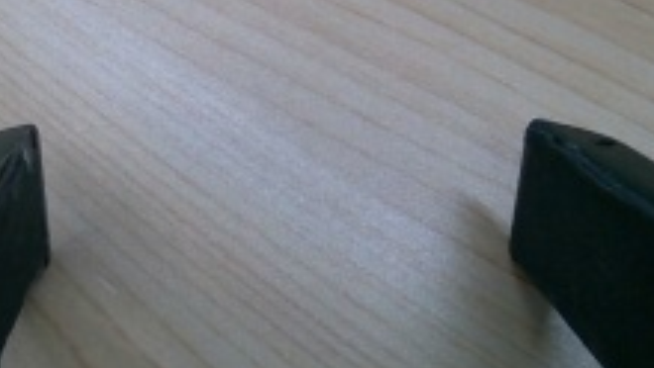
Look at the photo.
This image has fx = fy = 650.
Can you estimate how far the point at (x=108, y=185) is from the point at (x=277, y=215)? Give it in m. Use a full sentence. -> A straight line from the point at (x=277, y=215) to the point at (x=108, y=185) would be 0.030 m long.
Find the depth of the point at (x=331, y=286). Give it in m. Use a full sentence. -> The camera sees the point at (x=331, y=286) at a depth of 0.108 m.
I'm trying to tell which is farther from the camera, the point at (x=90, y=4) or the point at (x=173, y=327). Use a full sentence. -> Looking at the point at (x=90, y=4) and the point at (x=173, y=327), the one further back is the point at (x=90, y=4).
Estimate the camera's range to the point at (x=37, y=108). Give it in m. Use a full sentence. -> The z-distance from the camera to the point at (x=37, y=108) is 0.112 m.
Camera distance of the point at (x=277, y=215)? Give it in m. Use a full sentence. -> From the lens, the point at (x=277, y=215) is about 0.111 m away.
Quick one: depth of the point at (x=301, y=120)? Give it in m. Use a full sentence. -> The point at (x=301, y=120) sits 0.118 m from the camera.
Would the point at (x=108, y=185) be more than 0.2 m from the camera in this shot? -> No
